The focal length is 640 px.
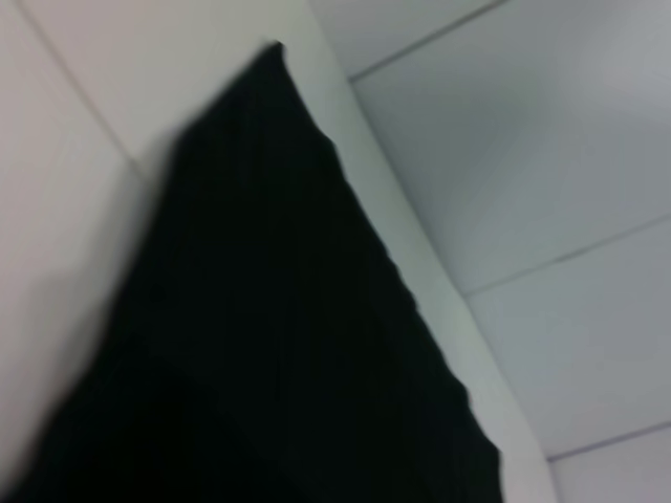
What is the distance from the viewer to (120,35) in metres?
0.316

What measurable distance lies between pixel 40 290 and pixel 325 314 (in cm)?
22.8

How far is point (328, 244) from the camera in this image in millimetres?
475

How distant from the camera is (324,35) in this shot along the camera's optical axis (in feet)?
2.627

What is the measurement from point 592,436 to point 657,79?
1.948 ft

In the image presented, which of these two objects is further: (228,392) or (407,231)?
(407,231)

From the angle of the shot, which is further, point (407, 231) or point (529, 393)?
point (529, 393)

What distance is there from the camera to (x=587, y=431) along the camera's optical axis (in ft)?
3.525

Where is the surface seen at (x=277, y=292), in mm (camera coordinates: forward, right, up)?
(357, -29, -21)

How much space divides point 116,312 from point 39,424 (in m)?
0.056

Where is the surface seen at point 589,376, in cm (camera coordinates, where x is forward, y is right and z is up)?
(102.1, 41.4, -19.2)

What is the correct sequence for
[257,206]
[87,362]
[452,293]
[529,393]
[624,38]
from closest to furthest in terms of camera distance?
[87,362]
[257,206]
[624,38]
[452,293]
[529,393]

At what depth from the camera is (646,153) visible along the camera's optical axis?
84.2 cm

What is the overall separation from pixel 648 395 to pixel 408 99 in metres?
0.617

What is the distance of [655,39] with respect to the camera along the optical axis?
0.775 metres

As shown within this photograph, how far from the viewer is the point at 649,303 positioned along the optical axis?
3.108 ft

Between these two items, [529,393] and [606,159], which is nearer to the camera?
[606,159]

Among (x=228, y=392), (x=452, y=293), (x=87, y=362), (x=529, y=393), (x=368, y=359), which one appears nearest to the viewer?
(x=87, y=362)

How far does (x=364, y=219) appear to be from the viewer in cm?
58.9

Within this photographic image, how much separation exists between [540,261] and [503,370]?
0.673ft

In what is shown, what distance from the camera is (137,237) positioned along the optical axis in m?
0.265

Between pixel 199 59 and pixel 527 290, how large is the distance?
2.293ft

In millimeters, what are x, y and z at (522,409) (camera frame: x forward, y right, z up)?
(1067, 322, -255)
